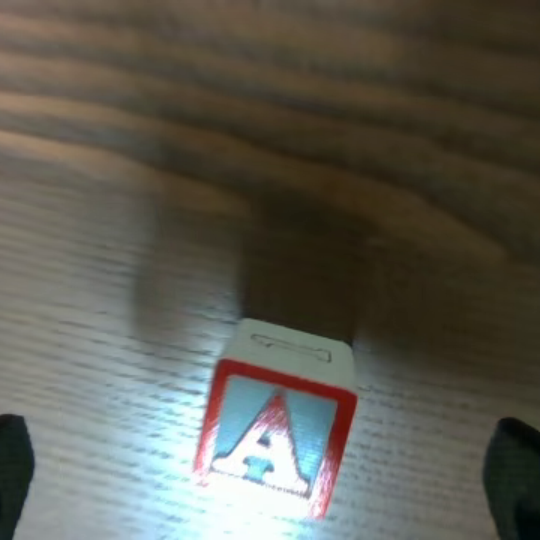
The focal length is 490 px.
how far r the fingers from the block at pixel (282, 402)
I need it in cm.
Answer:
1.0 centimeters
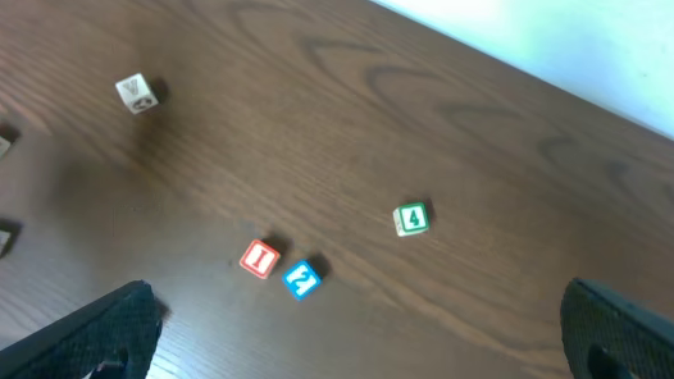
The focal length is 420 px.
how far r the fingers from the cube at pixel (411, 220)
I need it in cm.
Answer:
36.8 centimeters
